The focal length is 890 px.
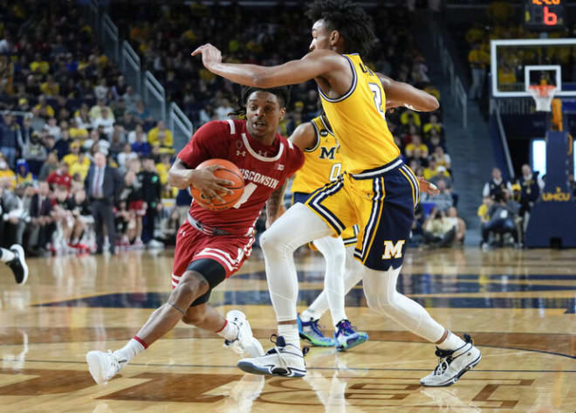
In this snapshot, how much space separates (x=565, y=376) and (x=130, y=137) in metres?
15.9

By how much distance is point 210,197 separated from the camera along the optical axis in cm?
480

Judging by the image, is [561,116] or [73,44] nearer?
[561,116]

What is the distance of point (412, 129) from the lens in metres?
21.3

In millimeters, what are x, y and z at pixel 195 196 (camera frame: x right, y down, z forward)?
(-505, -53, 4879)

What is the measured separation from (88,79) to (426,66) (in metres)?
9.55

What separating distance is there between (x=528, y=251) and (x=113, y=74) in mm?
11804

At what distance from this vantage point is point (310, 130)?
20.5 feet

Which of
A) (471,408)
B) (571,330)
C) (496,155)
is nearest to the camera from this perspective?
(471,408)

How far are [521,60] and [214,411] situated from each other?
1515 centimetres

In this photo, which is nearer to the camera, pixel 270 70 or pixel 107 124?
pixel 270 70

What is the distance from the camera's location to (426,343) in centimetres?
623

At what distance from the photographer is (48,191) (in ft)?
55.0

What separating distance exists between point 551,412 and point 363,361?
168 cm

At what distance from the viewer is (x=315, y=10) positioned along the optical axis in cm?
511

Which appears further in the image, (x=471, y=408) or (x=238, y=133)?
(x=238, y=133)

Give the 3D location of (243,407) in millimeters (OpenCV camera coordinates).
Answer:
(-212, 966, 4285)

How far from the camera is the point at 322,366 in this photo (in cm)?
552

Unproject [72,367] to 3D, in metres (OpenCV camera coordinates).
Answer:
(-1.31, 0.97, 5.38)

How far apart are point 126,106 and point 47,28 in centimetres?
512

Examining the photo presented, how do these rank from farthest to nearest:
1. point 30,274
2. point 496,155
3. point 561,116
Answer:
point 496,155 > point 561,116 > point 30,274

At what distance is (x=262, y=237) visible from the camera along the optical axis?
518 cm

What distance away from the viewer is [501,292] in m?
9.56
